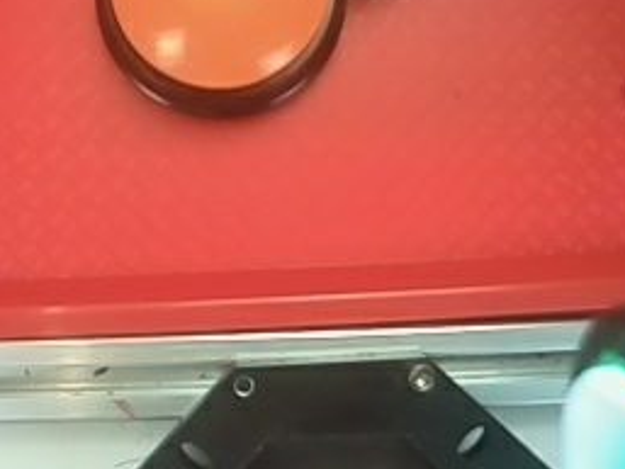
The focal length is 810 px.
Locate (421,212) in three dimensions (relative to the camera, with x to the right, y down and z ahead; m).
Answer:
(0.039, -0.008, 0.293)

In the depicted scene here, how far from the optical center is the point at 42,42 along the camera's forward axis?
0.277 metres

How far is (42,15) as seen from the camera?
27.6 cm

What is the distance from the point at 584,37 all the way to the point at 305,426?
0.563 ft

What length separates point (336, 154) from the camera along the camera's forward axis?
28.9 cm

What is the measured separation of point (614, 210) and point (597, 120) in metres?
0.034

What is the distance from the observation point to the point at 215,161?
28.5cm

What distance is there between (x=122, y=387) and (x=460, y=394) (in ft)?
0.385

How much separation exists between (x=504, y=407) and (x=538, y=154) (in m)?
0.092

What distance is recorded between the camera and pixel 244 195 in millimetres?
287

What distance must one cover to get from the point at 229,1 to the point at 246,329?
113 mm

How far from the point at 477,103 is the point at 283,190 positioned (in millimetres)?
78

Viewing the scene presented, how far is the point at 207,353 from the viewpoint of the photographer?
288mm

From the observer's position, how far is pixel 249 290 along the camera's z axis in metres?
0.283

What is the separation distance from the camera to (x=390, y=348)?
0.292 m

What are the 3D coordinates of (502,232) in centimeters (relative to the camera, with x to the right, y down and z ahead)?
(6.9, -0.1, 29.6)

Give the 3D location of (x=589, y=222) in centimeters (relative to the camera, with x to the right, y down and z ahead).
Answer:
(10.2, -0.4, 29.9)

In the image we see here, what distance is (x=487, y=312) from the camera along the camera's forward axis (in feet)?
0.939
